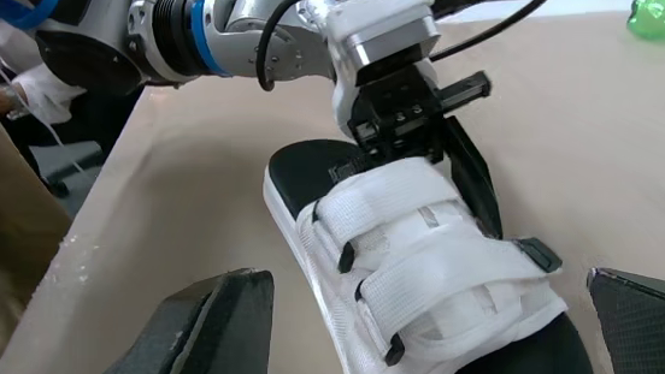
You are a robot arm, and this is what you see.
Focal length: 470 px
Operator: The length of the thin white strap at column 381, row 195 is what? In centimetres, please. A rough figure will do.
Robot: 5 centimeters.
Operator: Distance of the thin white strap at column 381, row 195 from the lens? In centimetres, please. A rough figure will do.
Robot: 19 centimeters.
